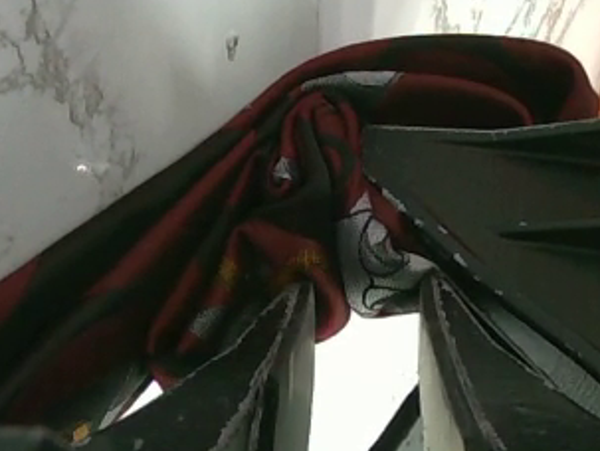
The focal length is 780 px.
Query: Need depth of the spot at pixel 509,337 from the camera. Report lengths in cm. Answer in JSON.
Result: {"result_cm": 13.6}
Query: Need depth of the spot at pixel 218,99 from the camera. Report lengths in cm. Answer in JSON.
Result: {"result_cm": 14.3}
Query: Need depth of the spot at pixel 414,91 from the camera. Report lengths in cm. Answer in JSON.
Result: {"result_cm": 16.3}
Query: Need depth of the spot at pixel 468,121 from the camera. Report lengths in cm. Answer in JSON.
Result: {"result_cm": 16.9}
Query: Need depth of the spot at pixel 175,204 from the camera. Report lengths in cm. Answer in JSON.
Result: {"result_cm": 14.0}
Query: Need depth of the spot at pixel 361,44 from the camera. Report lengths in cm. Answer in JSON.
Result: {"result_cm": 16.4}
